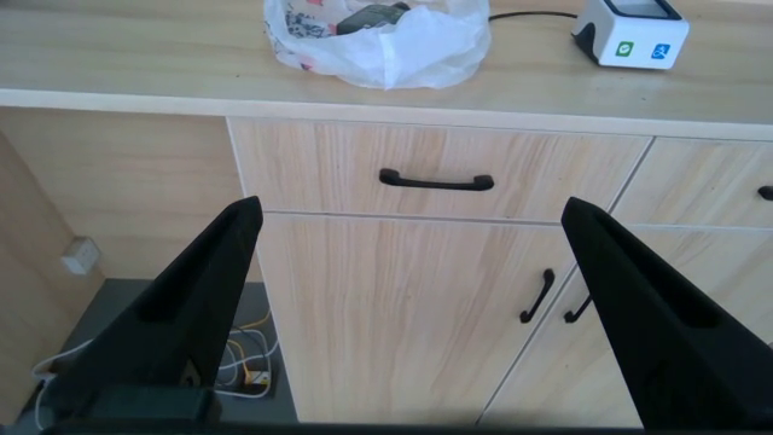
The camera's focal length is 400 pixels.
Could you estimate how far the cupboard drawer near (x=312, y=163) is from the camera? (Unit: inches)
approximately 17.7 inches

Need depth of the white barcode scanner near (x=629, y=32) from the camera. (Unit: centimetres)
approximately 48.4 centimetres

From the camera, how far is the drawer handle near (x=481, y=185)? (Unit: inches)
approximately 18.1 inches

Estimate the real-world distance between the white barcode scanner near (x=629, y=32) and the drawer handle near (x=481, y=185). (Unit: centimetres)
approximately 26.5 centimetres

